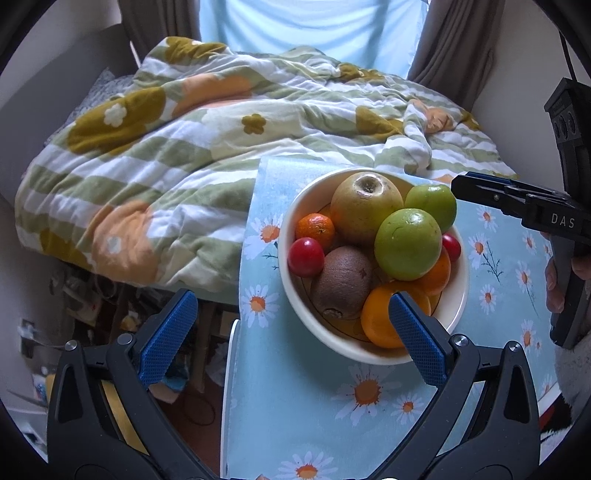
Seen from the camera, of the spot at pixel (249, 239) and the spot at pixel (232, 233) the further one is the spot at pixel (232, 233).
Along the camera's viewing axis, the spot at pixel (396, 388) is 156 mm out.
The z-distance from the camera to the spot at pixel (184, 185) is 485 mm.
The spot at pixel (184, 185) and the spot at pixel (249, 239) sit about 353 mm from each other.
